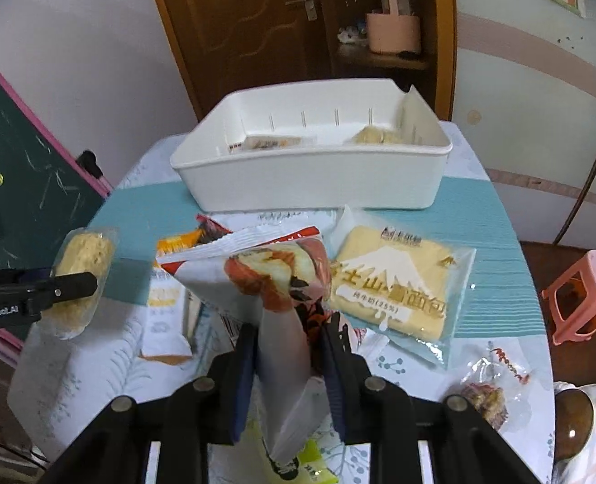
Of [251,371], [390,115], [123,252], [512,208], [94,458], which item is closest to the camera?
[94,458]

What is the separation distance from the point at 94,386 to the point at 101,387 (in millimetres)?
13

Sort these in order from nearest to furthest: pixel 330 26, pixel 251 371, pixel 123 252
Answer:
pixel 251 371 < pixel 123 252 < pixel 330 26

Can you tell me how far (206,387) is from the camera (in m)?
0.070

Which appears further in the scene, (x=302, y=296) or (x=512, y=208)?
(x=512, y=208)

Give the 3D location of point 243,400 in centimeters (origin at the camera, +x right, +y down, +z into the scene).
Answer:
(-1.6, 4.8, 7.3)

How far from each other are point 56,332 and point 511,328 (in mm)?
383

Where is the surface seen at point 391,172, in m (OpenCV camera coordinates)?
(0.093, -0.070, 0.260)

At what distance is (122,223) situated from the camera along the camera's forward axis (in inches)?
14.96

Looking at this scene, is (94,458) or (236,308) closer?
(94,458)

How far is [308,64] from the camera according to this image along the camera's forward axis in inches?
47.81

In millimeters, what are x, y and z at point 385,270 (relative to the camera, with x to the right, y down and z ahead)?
(73, 23, 222)

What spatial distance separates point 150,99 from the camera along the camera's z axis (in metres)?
1.129

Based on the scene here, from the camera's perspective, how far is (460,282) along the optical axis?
215mm

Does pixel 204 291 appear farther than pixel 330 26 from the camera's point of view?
No

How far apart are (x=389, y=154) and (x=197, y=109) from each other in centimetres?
162.8

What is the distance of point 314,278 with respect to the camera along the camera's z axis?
10.9 cm

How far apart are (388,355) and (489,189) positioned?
0.902 feet

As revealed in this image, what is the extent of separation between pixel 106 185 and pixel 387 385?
86.1 centimetres

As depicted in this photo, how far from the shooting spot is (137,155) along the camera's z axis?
1115mm

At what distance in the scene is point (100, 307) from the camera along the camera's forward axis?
0.896 ft

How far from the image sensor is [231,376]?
76 millimetres

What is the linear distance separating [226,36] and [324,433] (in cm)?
161.6
